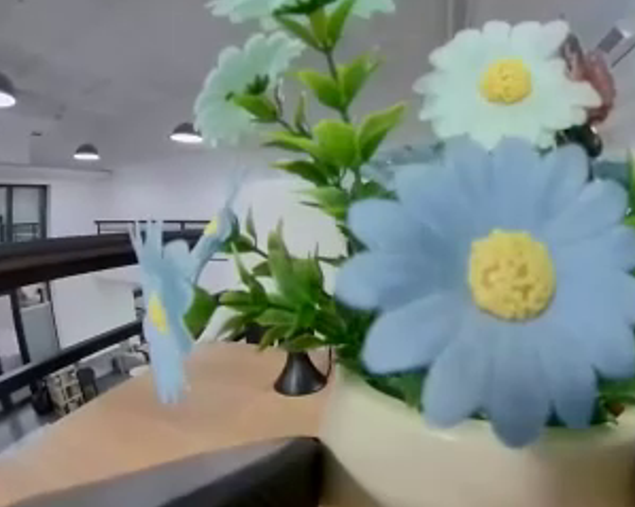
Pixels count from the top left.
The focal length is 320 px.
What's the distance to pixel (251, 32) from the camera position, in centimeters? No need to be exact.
about 372 centimeters
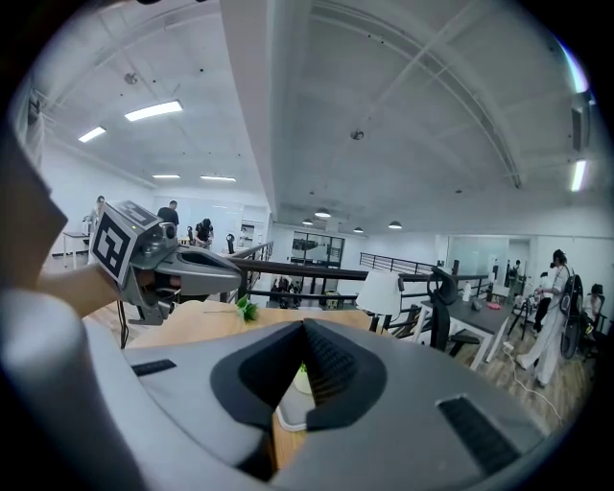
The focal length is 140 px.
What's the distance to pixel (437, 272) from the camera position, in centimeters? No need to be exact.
about 60 centimeters
